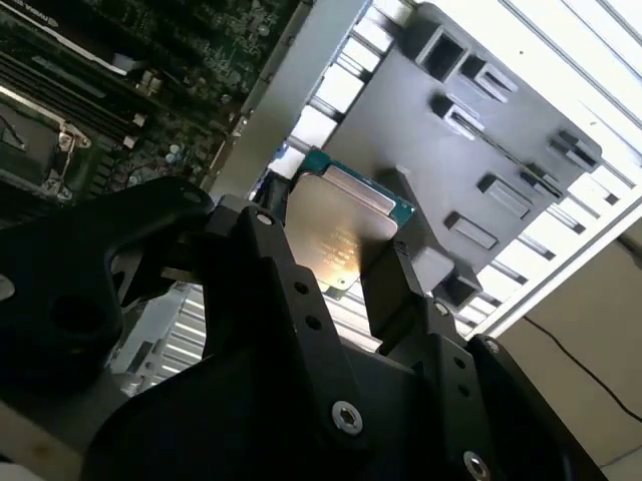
The distance between the lens and the spot at (377, 458) is seven centimetres.
The camera sees the spot at (539, 206) at a depth of thirty-nine centimetres.
distance from the spot at (467, 453) to the spot at (411, 323) is roughly five centimetres
In this photo, of the spot at (467, 453) and the spot at (548, 201), the one closer to the camera is the spot at (467, 453).
The spot at (390, 88) lies at a distance from the spot at (539, 206) of about nineteen centimetres.
Between the spot at (206, 77) and the spot at (411, 323), the greater distance from the camera belongs to the spot at (206, 77).
The distance from the camera to the spot at (390, 88) is thirty-three centimetres.
